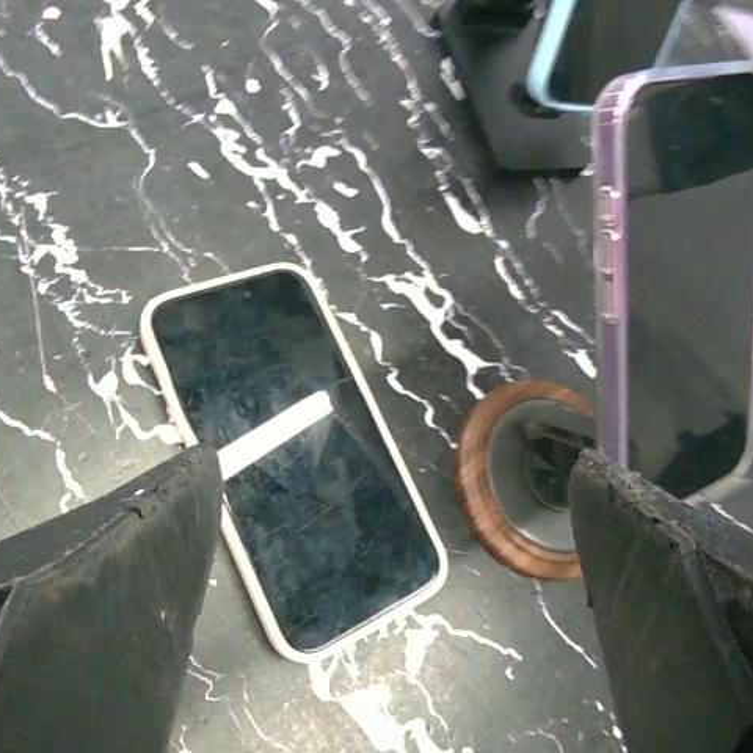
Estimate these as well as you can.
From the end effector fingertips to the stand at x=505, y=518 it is 158 mm.
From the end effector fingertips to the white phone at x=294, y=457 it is 123 mm.
